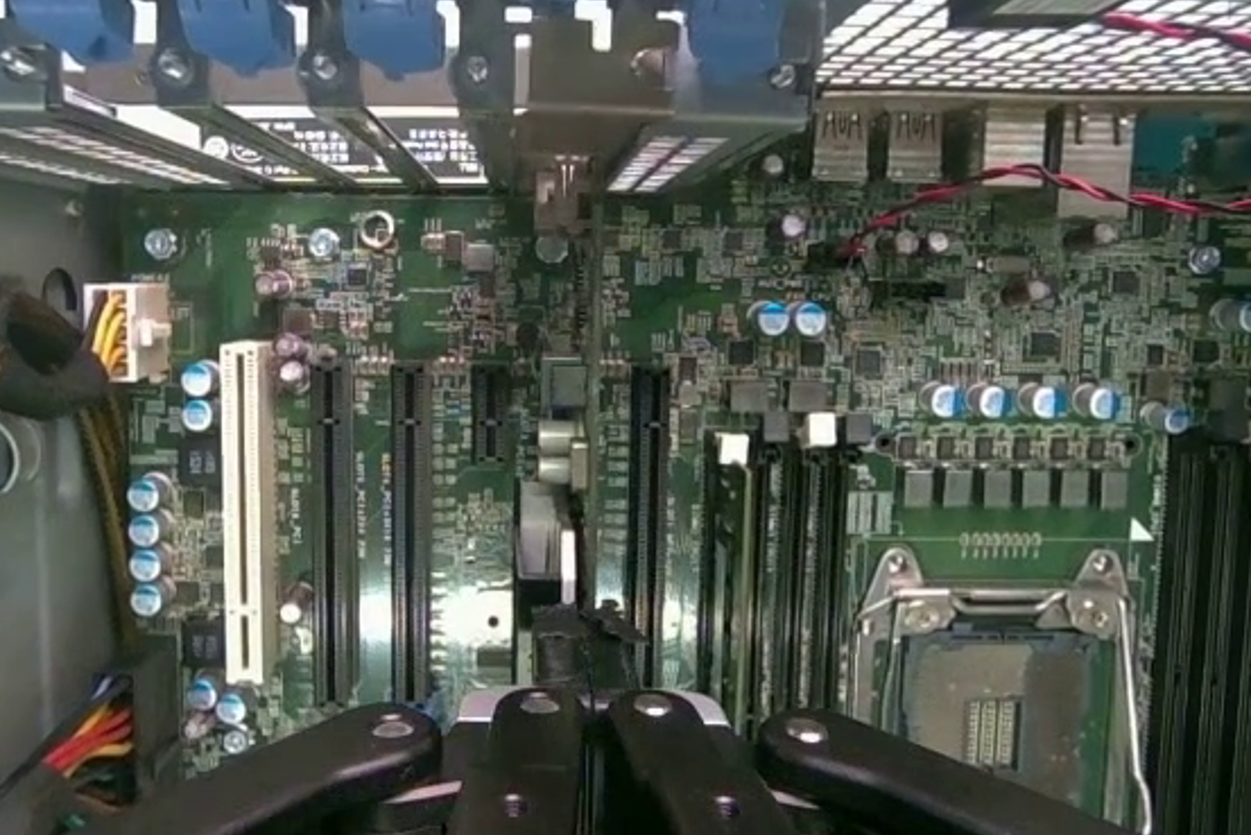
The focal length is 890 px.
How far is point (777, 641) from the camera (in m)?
0.236
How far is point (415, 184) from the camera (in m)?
0.220
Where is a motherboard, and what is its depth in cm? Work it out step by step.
Pixel: (849, 446)
Edges: (131, 433), (1195, 497)
Apparent size = sqrt((1195 - 131)^2 + (497 - 433)^2) = 1066 px
Real size ≈ 28.0 cm
Distance = focal length * real size / apparent size = 890 * 28.0 / 1066 = 23.4 cm
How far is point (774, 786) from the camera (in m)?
0.097
